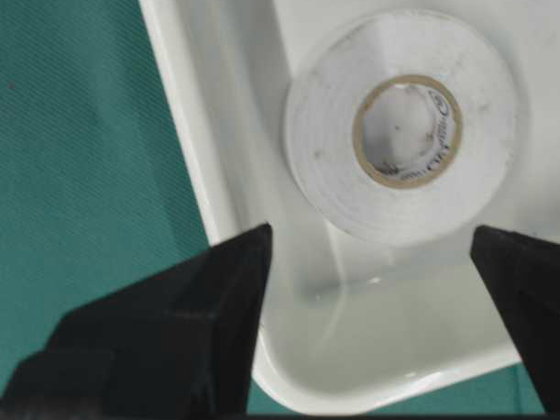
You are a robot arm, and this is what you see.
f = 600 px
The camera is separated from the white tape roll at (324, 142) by 190 mm.
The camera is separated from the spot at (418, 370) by 188 mm.
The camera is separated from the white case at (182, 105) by 159 mm.
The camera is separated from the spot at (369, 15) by 201 mm.
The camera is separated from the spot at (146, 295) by 95 mm.
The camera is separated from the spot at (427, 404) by 243 mm.
